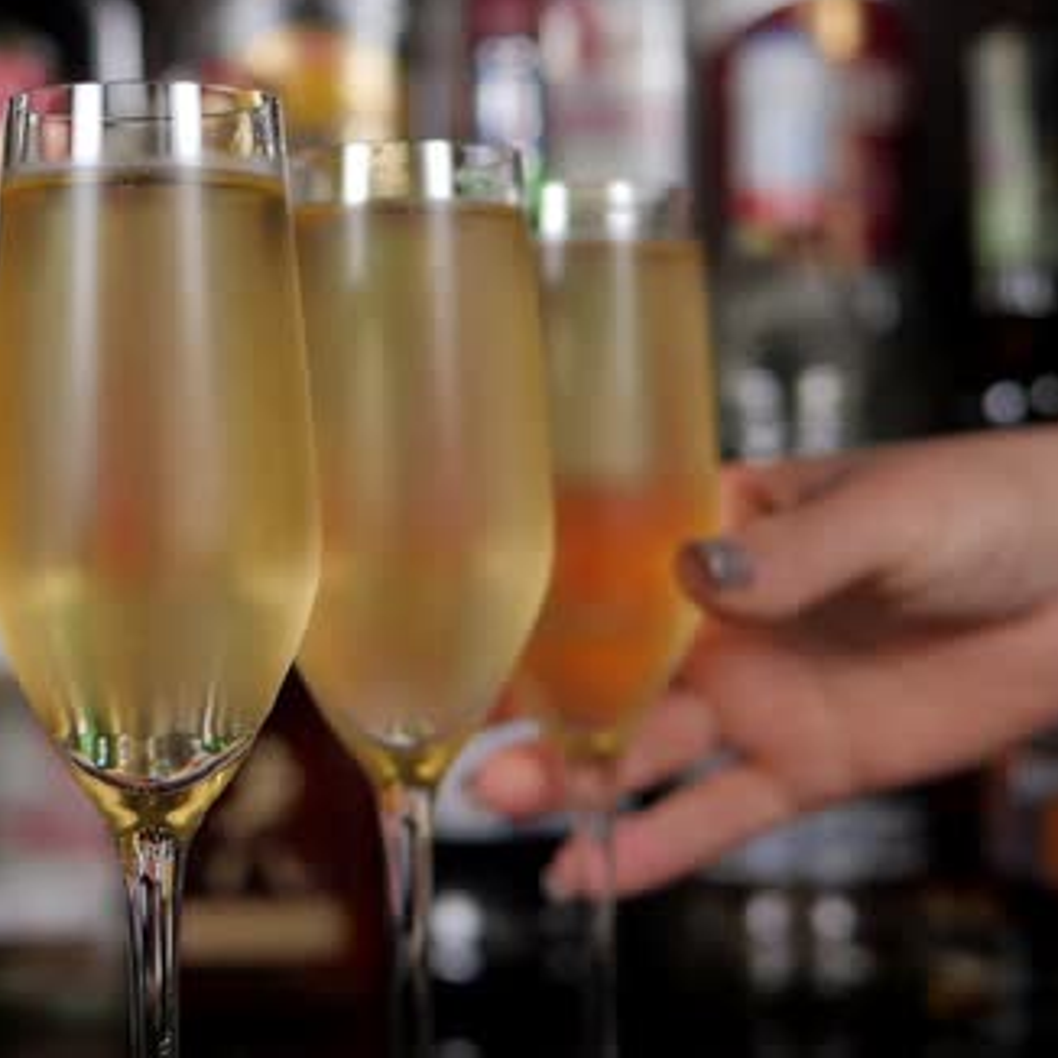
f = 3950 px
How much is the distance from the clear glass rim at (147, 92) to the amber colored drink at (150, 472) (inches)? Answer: 2.8
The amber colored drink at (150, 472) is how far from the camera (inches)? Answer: 28.4
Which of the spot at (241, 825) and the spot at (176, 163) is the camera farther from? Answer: spot at (241, 825)
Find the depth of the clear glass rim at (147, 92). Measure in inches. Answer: 28.9
